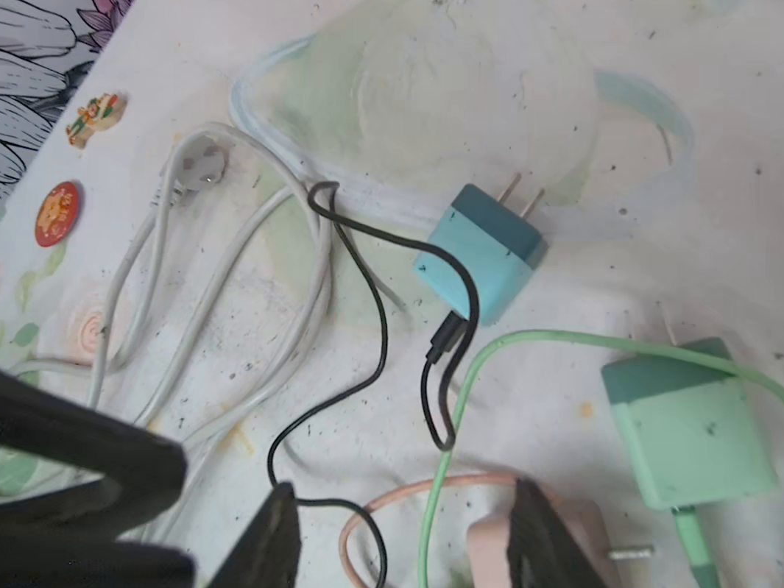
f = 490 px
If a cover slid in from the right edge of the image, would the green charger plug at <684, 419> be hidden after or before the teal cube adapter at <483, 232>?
before
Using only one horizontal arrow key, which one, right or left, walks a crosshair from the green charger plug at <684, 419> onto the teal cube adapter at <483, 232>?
left
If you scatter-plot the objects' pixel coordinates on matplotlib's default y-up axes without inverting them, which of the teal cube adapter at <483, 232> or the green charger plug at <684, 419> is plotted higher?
the green charger plug
